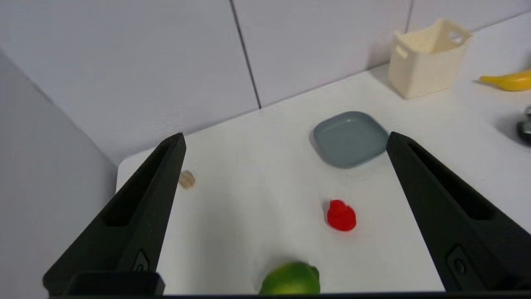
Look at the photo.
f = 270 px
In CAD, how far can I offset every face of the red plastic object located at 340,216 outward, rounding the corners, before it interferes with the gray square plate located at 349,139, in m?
0.097m
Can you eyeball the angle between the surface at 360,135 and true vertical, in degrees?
88°
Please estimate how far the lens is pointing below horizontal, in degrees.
47°
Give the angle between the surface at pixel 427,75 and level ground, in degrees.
89°
